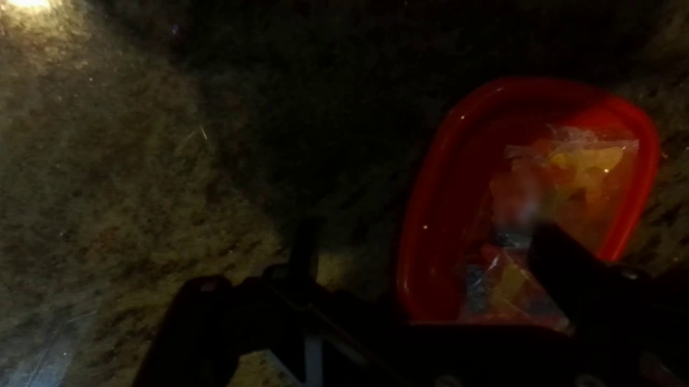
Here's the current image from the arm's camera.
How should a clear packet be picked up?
Pinch it gently without tearing the plastic
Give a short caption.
Gripper reaching over a container of packets
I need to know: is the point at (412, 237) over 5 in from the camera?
Yes.
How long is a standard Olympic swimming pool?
An Olympic swimming pool is 50 meters long.
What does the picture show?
A dim view of a red container holding clear plastic packets with colorful contents, on a speckled stone-like surface, with a dark gripper at the bottom edge.
